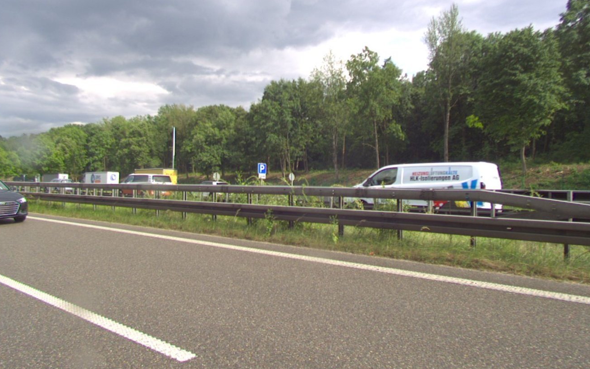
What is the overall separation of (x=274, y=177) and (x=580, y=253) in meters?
71.4

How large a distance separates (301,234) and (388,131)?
6205cm

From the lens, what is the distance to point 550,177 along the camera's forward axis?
1185cm

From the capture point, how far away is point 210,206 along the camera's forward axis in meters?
11.2

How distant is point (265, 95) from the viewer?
7209cm

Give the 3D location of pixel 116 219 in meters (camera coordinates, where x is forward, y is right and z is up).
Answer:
(13.56, -5.46, -1.04)

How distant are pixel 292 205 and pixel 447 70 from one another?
4685cm

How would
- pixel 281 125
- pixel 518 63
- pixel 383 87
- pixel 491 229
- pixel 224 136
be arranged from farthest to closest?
1. pixel 224 136
2. pixel 281 125
3. pixel 383 87
4. pixel 518 63
5. pixel 491 229

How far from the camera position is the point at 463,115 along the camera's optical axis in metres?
58.7

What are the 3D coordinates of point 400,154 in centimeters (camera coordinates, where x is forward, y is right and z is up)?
(6977, 1614, 454)

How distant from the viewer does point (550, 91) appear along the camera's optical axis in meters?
35.2

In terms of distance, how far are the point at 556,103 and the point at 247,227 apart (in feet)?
104

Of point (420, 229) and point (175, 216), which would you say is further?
point (175, 216)

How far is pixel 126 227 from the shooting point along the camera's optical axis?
491 inches

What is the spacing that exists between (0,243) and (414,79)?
71.4 meters

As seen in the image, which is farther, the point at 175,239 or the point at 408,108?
the point at 408,108

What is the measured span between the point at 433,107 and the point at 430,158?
17091 millimetres

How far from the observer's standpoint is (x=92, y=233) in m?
11.2

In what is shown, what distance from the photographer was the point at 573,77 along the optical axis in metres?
36.1

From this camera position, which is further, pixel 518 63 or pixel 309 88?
pixel 309 88

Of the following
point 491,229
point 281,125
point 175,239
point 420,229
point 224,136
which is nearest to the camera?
point 491,229

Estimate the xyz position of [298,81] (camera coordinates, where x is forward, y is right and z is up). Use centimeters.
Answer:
(7193, 46, 1617)

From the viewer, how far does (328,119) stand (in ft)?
184
